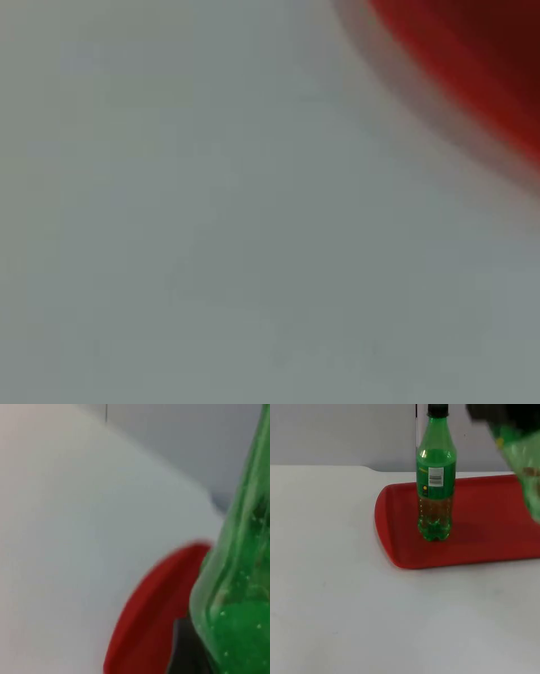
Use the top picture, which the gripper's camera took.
measured depth of pixel (437, 32)	614 mm.
pixel (512, 29) distance from viewpoint	630 mm.
distance camera to the tray at (497, 38)	625 mm.
real distance the tray at (497, 38) to pixel (106, 334)	247 mm.
measured distance pixel (94, 162) to pixel (252, 191)	75 mm.
